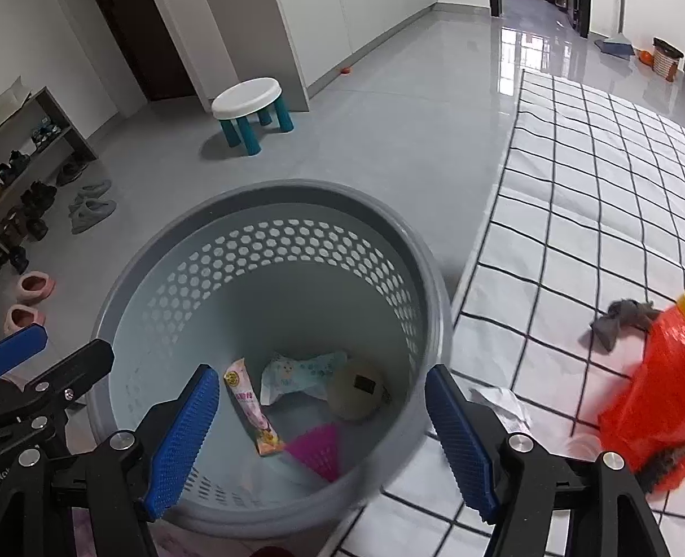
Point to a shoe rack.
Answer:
[21,165]

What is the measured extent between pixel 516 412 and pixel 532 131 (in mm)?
293

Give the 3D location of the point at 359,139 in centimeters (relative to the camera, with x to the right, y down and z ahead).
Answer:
(6.2, -47.1, 111.5)

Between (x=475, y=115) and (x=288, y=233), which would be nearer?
(x=288, y=233)

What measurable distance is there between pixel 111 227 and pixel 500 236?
1349mm

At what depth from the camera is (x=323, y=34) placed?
1190mm

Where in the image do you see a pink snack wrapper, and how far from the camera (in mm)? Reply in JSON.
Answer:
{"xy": [253, 408], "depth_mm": 376}

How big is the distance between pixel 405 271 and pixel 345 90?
4.580 feet

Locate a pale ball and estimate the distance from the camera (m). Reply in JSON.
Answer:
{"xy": [357, 388], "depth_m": 0.388}

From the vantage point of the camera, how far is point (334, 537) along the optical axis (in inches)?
5.64

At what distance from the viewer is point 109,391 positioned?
207 millimetres

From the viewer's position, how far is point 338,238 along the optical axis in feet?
0.971

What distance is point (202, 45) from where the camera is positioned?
1179 millimetres

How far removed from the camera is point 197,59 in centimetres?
125.2

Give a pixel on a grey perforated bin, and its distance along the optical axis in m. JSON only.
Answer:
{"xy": [264, 199], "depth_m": 0.288}

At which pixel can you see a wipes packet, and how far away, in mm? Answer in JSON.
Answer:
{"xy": [301, 374], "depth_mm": 415}

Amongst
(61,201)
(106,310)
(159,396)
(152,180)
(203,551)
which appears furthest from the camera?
(61,201)

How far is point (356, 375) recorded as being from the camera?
0.397m

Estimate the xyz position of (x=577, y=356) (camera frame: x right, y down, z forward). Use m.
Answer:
(0.147, 0.046, 0.176)

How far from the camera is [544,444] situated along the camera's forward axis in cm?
15.2

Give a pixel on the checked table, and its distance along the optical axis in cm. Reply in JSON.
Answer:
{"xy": [602, 176], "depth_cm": 25.6}

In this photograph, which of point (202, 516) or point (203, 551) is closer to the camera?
point (202, 516)

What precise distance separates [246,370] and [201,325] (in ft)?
0.323
